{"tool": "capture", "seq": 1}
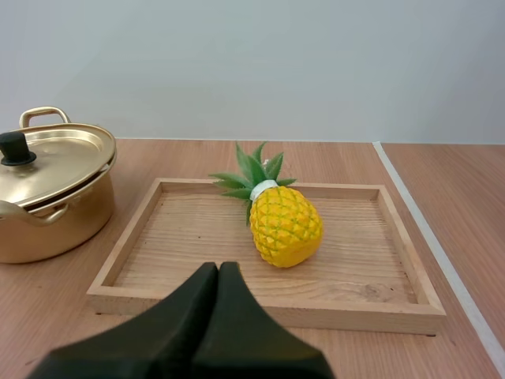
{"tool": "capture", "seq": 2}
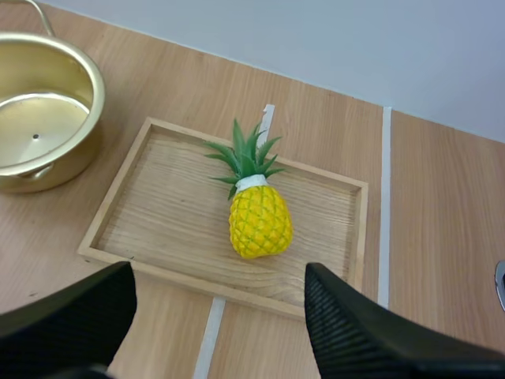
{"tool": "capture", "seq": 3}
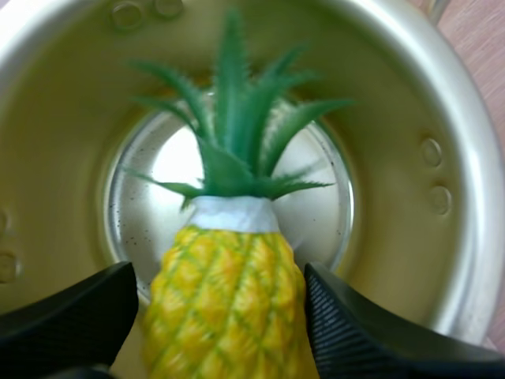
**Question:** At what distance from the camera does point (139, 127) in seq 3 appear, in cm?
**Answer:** 14.6

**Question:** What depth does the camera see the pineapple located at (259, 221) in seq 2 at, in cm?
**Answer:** 26.1

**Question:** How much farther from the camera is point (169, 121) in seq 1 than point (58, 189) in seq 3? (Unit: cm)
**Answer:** 34.8

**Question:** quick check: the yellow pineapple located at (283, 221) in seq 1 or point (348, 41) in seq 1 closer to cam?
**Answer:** yellow pineapple located at (283, 221) in seq 1

